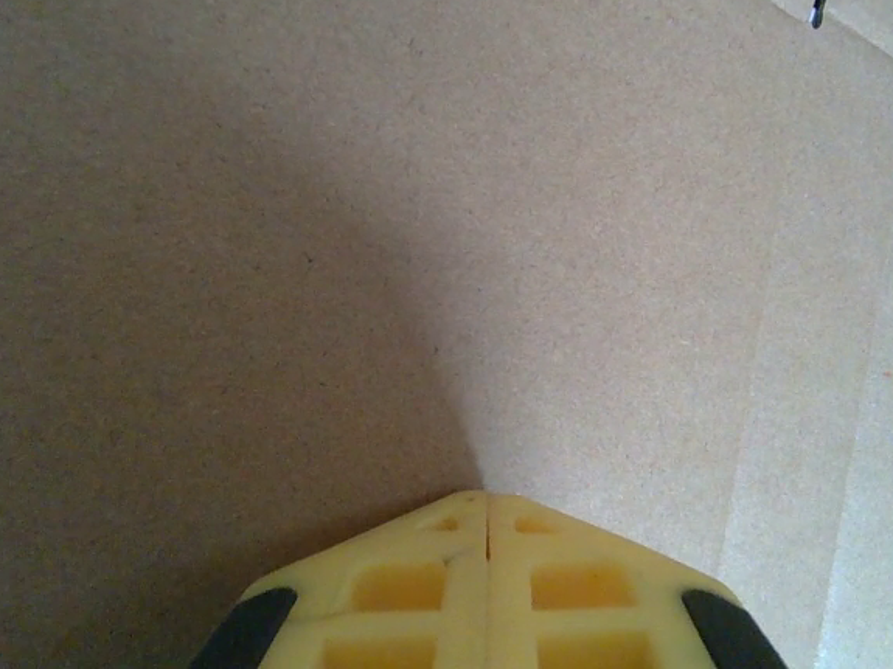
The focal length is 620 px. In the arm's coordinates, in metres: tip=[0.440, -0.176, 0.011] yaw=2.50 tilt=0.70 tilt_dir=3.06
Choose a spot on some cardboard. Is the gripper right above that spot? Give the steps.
Cardboard: at (376, 219)
Going straight down, the gripper lands at: (466, 514)
Error right in the image ≈ -0.015 m
Error up in the image ≈ 0.045 m
Image right, in the arm's axes = (cos(yaw), sin(yaw)) = (cos(2.50), sin(2.50)) = (-0.801, 0.598)
Image up, in the arm's axes = (-sin(yaw), cos(yaw)) = (-0.598, -0.801)
Move = error right × image right + error up × image up = -0.015 × (-0.801, 0.598) + 0.045 × (-0.598, -0.801) = (-0.015, -0.045) m
Target = tip + move = (0.440, -0.176) + (-0.015, -0.045) = (0.425, -0.221) m
Length of the move = √((-0.015)² + (-0.045)²) = 0.047 m
Lined up (within 0.02 m)? 0.047 ≥ 0.02, so no
